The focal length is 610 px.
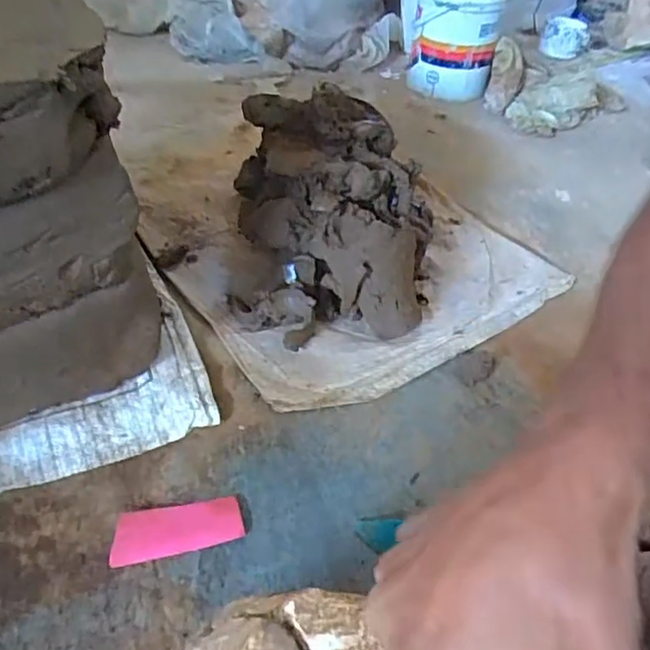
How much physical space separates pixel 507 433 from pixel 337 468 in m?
0.180

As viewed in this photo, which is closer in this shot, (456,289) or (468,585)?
(468,585)

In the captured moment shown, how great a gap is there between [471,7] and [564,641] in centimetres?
118.6

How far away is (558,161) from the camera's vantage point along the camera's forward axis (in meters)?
1.069

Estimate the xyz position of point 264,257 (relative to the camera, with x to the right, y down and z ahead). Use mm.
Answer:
(-81, -90, 812)

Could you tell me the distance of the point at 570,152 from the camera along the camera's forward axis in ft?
3.575

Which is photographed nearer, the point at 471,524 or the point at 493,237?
the point at 471,524

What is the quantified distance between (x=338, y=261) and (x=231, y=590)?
368mm

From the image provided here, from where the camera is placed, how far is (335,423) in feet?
2.058

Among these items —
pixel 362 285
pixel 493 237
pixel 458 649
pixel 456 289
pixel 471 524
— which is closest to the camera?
pixel 458 649

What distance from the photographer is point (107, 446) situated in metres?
0.582

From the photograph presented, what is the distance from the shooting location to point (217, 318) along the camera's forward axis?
731mm

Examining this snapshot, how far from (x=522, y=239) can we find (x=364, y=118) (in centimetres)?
30.4

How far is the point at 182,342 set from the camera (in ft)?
2.272

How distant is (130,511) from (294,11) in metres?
1.055

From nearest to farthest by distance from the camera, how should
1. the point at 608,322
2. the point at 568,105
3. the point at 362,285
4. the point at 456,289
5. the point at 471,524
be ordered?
1. the point at 471,524
2. the point at 608,322
3. the point at 362,285
4. the point at 456,289
5. the point at 568,105

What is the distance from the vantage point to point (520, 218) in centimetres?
94.1

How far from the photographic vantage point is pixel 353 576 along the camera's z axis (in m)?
0.513

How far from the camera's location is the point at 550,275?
83.0 cm

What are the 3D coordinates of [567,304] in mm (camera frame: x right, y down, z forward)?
(312, -27, 781)

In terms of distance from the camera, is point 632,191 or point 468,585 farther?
point 632,191

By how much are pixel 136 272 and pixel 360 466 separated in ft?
0.931

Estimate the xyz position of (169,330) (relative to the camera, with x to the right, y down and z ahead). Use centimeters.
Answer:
(-18.1, 0.6, 70.5)
